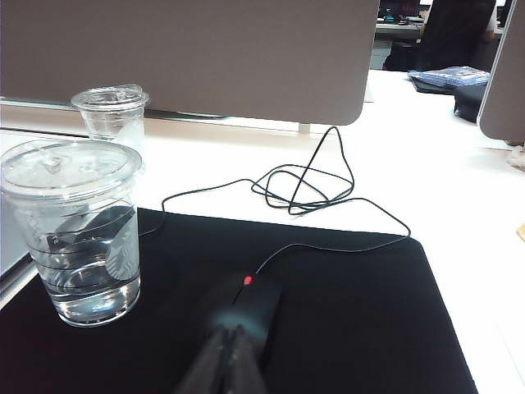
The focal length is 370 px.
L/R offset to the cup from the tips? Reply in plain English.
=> Best guess: 19.3 centimetres to the left.
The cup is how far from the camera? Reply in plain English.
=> Roughly 46.5 centimetres.
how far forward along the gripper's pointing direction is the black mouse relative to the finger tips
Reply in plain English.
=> Around 13.3 centimetres forward.
